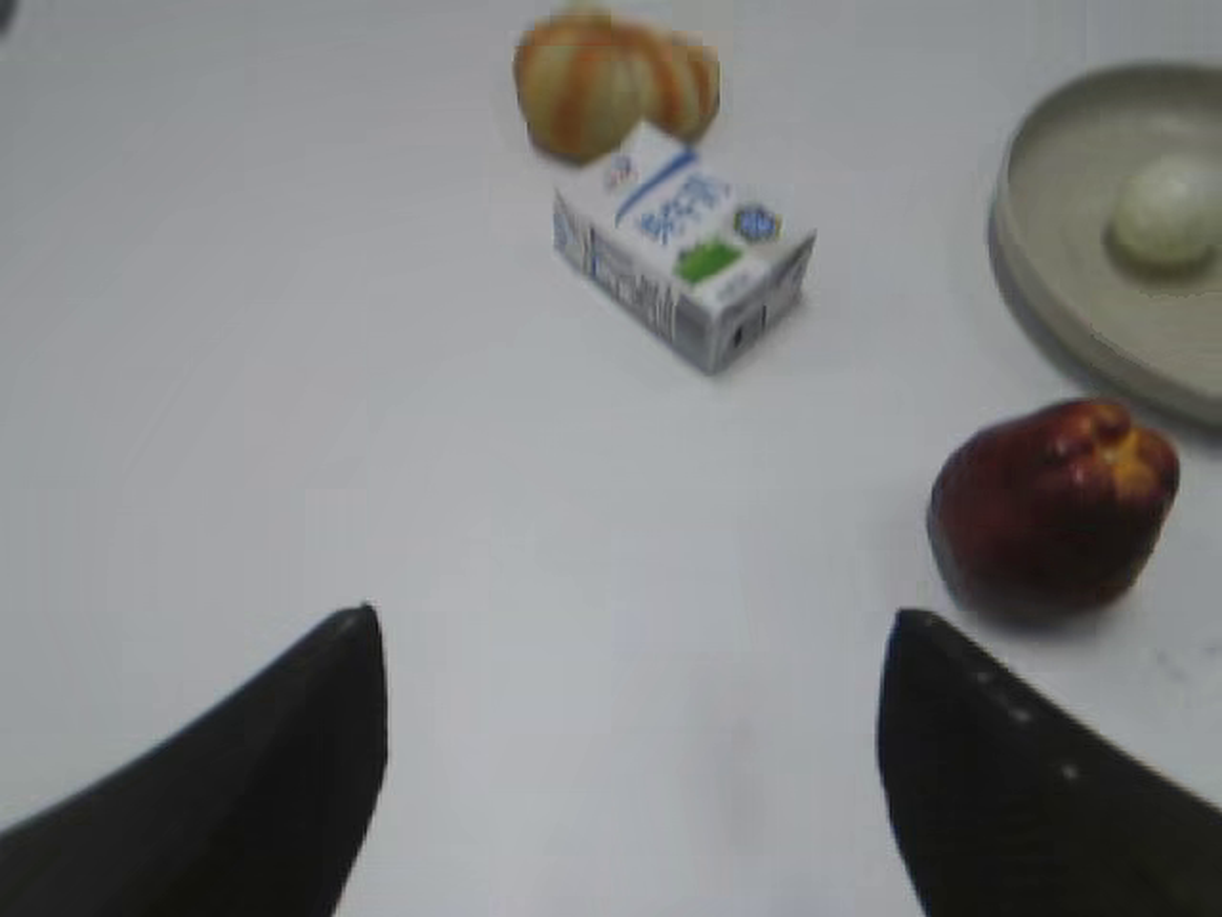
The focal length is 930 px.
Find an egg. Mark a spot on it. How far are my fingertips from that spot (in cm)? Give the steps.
Where the fingertips would meet: at (633, 685), depth ≈ 12.0 cm
Egg: at (1169, 209), depth ≈ 42.4 cm
Forward = object depth - fingertip depth = 42.4 - 12.0 = 30.4 cm
Right of the fingertips ≈ 24.6 cm
Down from the fingertips ≈ -13.2 cm
Total distance = √(forward² + right² + down²) = √(30.4² + 24.6² + (-13.2)²) = 41.3 cm
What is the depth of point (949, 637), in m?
0.109
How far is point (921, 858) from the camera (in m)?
0.106
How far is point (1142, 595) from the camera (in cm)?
36.2
